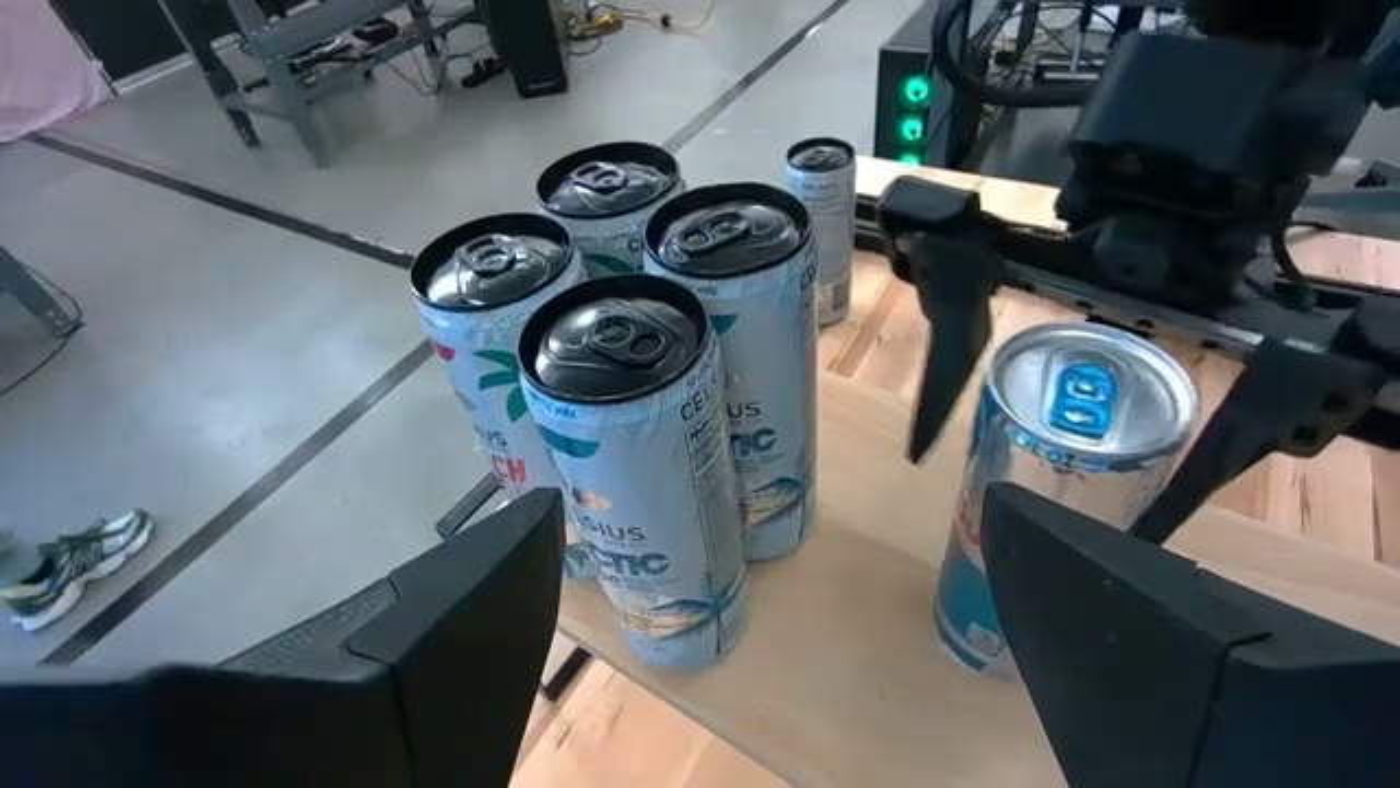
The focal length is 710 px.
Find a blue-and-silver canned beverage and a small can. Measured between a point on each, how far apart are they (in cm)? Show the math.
Blue-and-silver canned beverage: pixel (1086, 406), depth ≈ 18.9 cm
Small can: pixel (819, 156), depth ≈ 56.4 cm
Offset in the image plane ≈ 19.6 cm
Depth offset = 56.4 − 18.9 = 37.5 cm
Straight-line distance = √(offset in the image plane² + depth offset²) = √(19.6² + 37.5²) = 42.3 cm
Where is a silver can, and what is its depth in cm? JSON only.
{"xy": [504, 263], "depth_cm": 22.9}
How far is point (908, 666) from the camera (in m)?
0.280
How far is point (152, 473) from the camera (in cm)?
185.5
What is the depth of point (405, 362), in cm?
207.5
